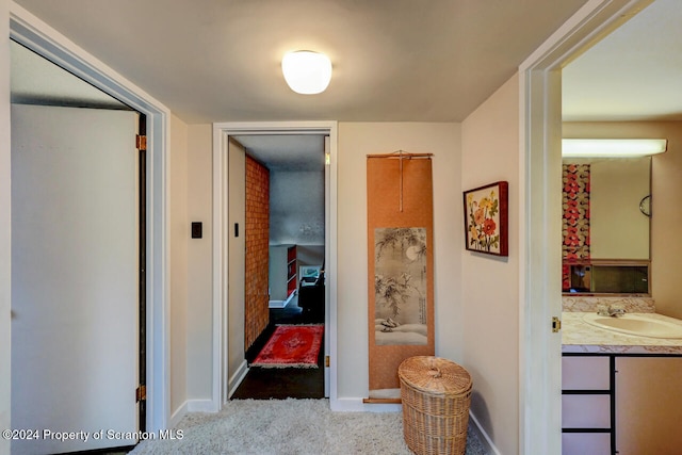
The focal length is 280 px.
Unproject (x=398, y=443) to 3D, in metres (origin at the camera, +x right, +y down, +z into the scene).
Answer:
(0.36, 1.38, 1.79)

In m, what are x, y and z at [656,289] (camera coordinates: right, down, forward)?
(2.19, 0.43, 1.94)

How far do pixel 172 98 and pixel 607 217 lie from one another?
3.06 m

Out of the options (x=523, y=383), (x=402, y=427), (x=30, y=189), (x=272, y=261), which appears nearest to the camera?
(x=523, y=383)

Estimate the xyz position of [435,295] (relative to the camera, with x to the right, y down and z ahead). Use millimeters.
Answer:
(721, 522, 2141)

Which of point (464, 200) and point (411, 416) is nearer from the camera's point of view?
point (411, 416)

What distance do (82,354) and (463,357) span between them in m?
2.51

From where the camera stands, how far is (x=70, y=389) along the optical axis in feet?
5.45

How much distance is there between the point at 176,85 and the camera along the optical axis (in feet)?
5.11

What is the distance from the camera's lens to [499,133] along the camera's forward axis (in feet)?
5.28

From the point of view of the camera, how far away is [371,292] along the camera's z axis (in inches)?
83.9

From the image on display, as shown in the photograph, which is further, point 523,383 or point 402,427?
point 402,427

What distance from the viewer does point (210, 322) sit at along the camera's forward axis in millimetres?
2129

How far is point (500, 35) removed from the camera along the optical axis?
3.73 ft

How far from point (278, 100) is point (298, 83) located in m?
0.51

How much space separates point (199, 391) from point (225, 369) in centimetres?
23

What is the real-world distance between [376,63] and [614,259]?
2.15 meters

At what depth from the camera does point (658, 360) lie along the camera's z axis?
57.7 inches

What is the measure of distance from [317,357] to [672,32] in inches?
129

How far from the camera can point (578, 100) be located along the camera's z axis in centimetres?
177

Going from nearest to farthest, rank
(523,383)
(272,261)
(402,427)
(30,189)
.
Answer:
(523,383) < (30,189) < (402,427) < (272,261)

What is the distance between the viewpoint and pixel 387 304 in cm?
213
